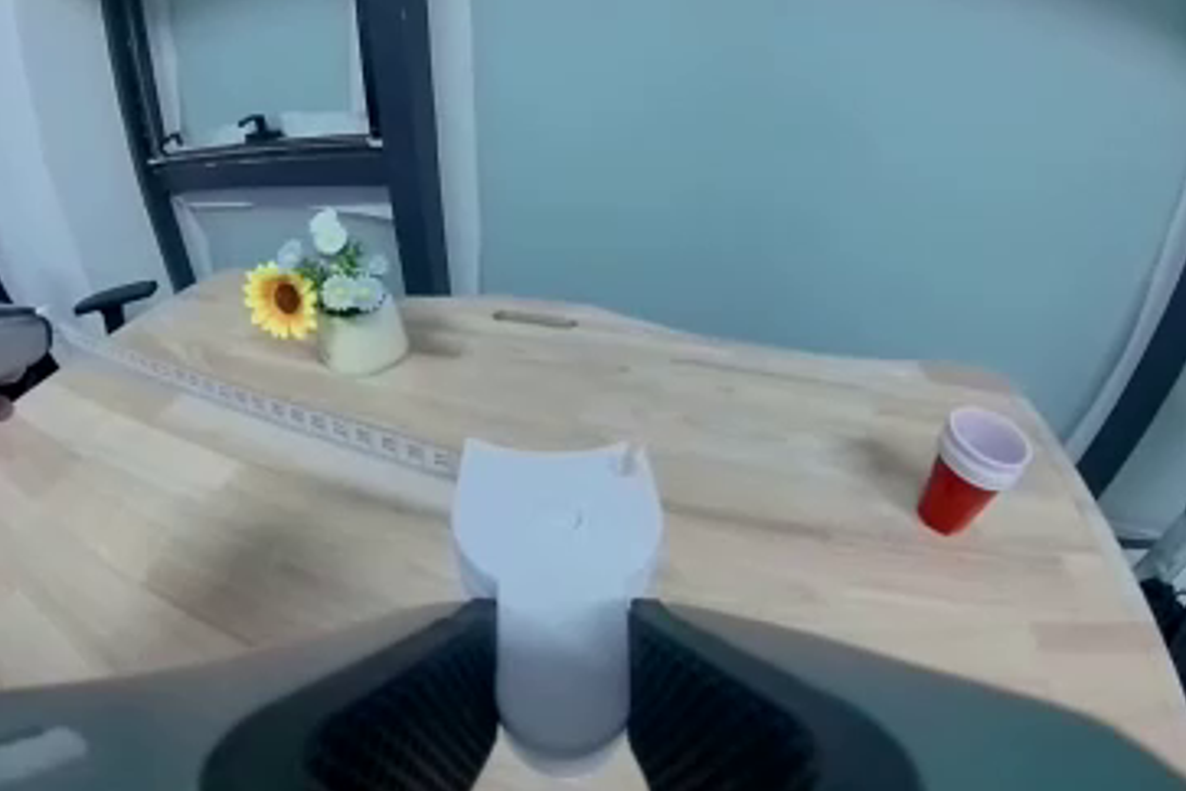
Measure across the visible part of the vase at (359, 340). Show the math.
Physical size ≈ 9.6 cm
Edges: (323, 350), (402, 330)
Size in pixels = √((402 - 323)² + (350 - 330)²) = 81 px
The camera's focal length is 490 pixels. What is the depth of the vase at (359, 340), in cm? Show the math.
Depth = focal length × physical size / size in pixels = 490 × 9.6 / 81 = 58.1 cm
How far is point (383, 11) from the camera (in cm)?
72.9
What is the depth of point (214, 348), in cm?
61.3
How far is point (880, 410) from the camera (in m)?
0.51
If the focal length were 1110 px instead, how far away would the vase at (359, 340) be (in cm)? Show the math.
Depth = focal length × physical size / size in pixels = 1110 × 9.6 / 81 = 131.6 cm
